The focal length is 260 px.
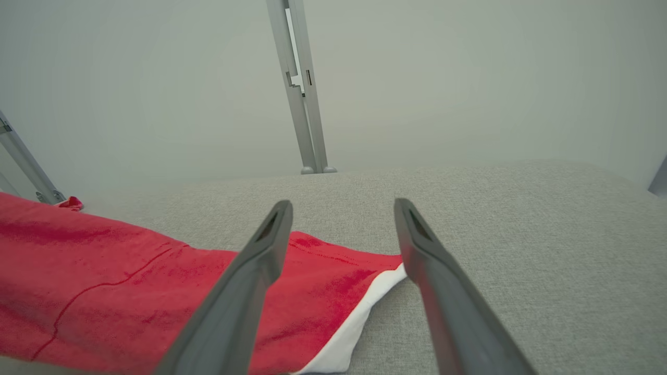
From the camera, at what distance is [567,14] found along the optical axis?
50.3cm

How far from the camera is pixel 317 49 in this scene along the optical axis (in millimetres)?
593

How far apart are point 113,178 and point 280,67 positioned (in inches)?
28.68

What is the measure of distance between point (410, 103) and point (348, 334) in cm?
57.2

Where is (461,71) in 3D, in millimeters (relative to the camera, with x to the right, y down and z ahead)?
(289, -262, 581)

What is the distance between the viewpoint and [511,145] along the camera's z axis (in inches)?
25.69

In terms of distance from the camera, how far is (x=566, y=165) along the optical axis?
14.62 inches

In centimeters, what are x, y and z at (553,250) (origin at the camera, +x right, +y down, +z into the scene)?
(20.5, 6.0, 23.7)

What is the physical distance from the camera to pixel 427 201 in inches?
12.88

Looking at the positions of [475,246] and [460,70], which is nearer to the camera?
[475,246]

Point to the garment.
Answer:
[130, 281]

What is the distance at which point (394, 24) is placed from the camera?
21.60 inches

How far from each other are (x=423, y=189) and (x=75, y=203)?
0.61 metres

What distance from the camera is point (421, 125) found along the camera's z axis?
65.5 centimetres

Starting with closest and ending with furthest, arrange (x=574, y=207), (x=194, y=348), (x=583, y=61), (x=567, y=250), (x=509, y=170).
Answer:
(x=194, y=348)
(x=567, y=250)
(x=574, y=207)
(x=509, y=170)
(x=583, y=61)

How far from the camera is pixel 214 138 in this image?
0.75 metres

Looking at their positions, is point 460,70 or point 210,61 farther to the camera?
point 210,61

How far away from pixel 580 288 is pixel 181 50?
33.14 inches
